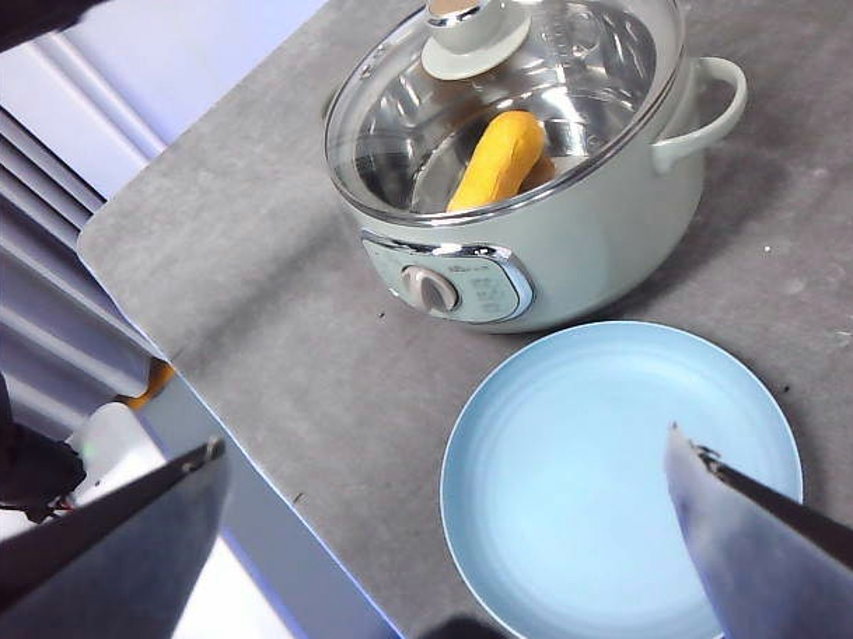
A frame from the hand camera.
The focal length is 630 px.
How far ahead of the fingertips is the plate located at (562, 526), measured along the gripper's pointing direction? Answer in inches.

7.4 in.

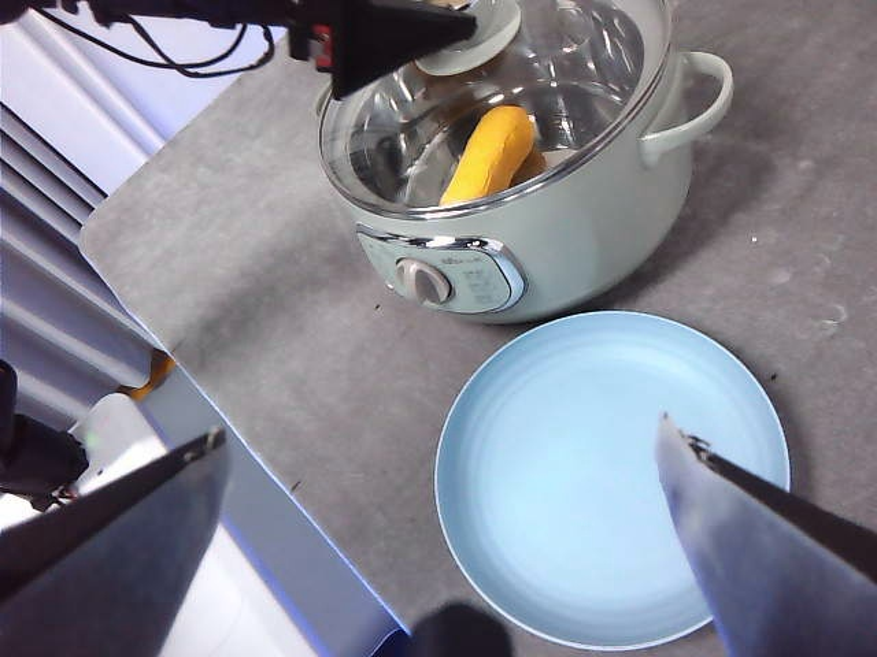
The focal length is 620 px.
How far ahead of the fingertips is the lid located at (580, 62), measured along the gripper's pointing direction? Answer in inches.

15.3 in.

